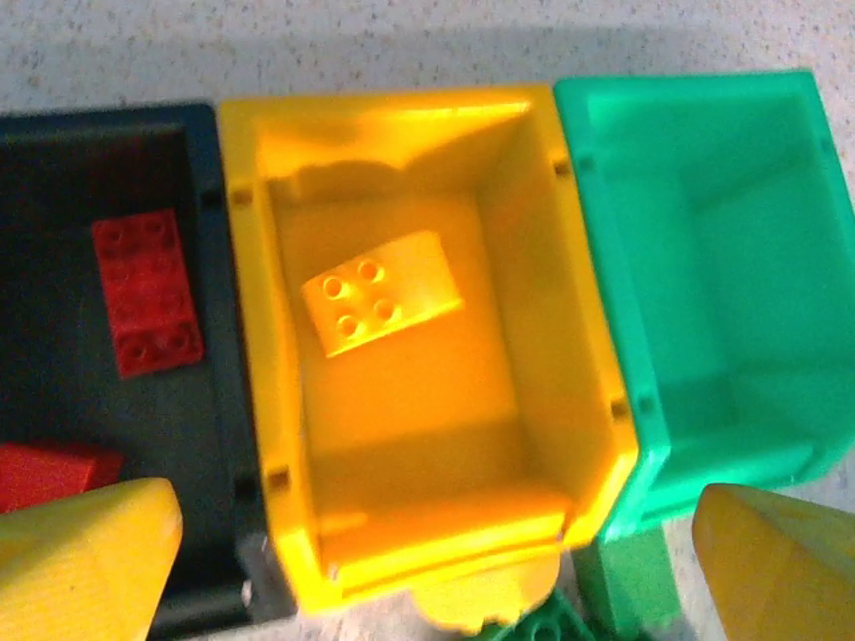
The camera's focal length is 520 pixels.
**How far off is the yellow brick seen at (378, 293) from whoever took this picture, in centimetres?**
About 21.3 cm.

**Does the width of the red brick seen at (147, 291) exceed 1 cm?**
Yes.

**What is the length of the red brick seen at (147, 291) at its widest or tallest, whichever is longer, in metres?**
About 0.065 m.

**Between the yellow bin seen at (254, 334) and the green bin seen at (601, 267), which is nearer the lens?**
The yellow bin.

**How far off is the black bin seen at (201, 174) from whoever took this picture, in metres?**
About 0.164 m.

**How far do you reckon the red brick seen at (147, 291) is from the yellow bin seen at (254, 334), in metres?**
About 0.080 m.

